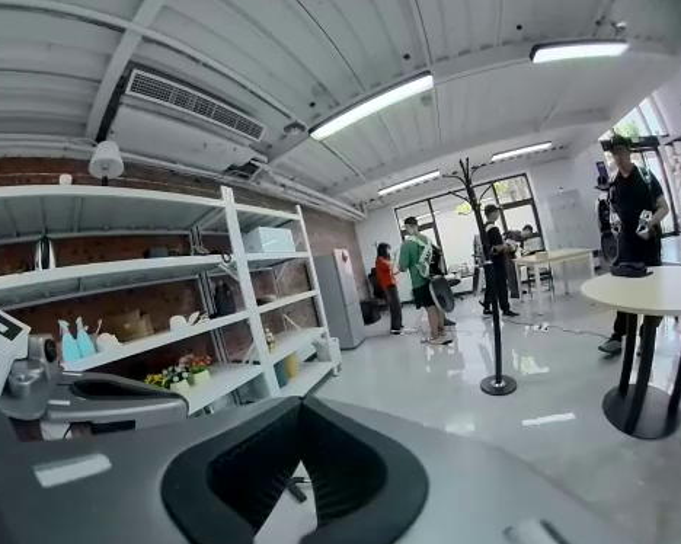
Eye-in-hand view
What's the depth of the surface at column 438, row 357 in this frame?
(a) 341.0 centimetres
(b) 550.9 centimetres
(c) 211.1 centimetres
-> c
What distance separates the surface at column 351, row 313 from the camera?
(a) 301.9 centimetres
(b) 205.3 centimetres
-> a
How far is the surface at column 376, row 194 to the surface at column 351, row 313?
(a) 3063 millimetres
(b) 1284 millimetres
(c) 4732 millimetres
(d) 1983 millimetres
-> a
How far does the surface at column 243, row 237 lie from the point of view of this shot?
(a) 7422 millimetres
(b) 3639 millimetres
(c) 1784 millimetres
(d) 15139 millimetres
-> c
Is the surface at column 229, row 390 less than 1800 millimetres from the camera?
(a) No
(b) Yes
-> b
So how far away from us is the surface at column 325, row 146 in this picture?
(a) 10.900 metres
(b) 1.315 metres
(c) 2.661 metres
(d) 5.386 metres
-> c
